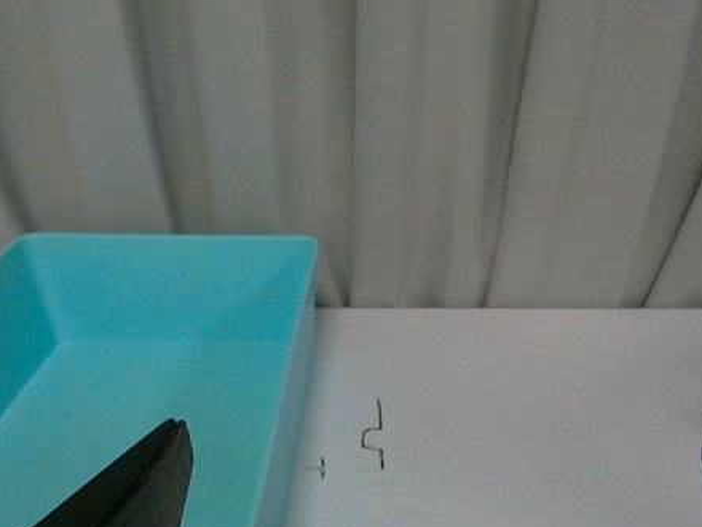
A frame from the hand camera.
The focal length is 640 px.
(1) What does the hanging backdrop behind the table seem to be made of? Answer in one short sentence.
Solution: It seems to be made of fabric.
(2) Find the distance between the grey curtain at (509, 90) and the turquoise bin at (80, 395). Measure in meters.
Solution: ~0.408m
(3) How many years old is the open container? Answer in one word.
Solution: Unknown
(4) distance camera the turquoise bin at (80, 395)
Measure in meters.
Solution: ~0.496m
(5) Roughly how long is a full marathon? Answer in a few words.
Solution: About 42 kilometres
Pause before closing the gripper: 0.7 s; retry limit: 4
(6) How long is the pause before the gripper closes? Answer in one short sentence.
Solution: The pause is 0.7 s.
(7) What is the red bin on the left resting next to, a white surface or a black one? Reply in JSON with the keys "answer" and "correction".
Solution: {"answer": "a white surface", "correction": "The bin on the left is turquoise, not red."}
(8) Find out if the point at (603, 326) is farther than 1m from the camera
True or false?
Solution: False
